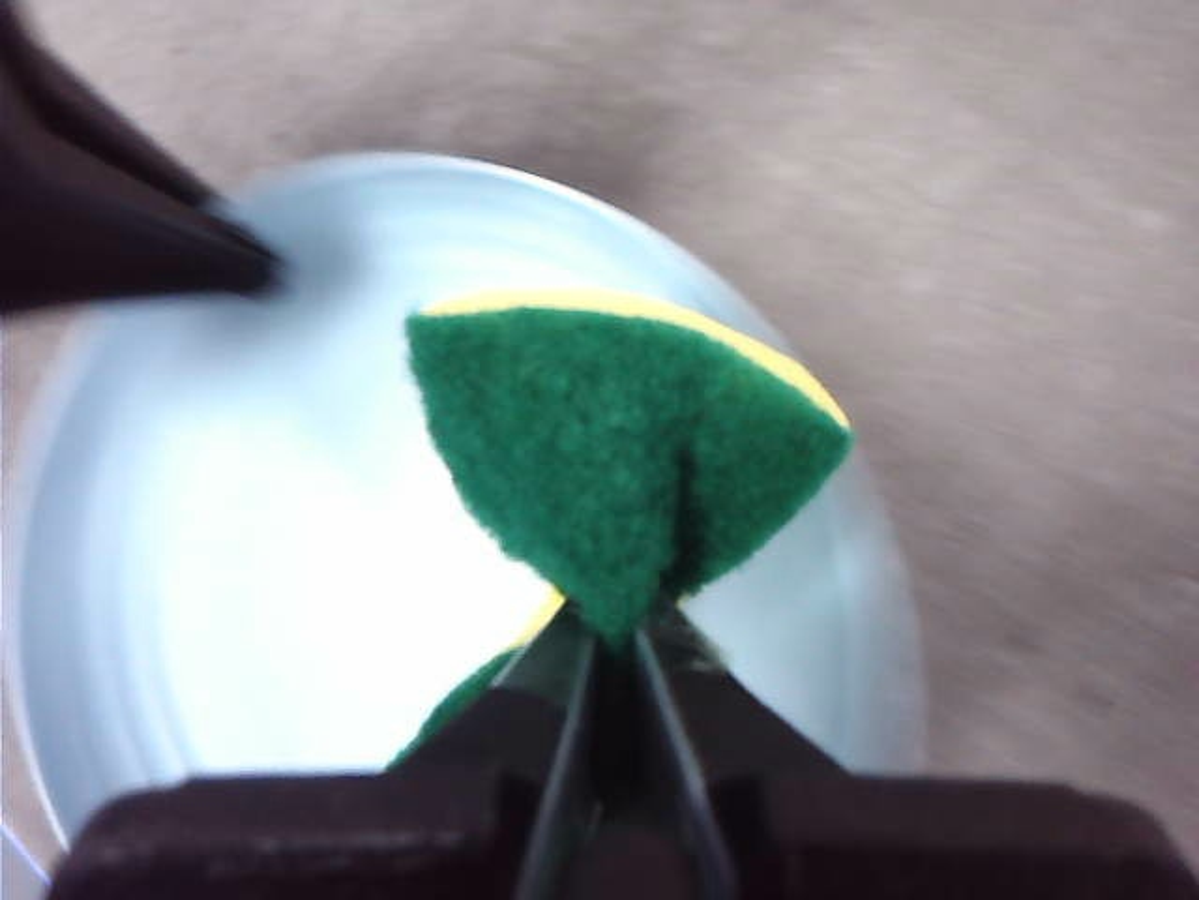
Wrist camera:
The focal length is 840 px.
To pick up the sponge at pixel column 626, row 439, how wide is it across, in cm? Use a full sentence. A grasp on the sponge at pixel column 626, row 439 requires a jaw opening of about 5.8 centimetres.
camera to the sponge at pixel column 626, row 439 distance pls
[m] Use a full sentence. The sponge at pixel column 626, row 439 appears at a camera distance of 0.125 metres.
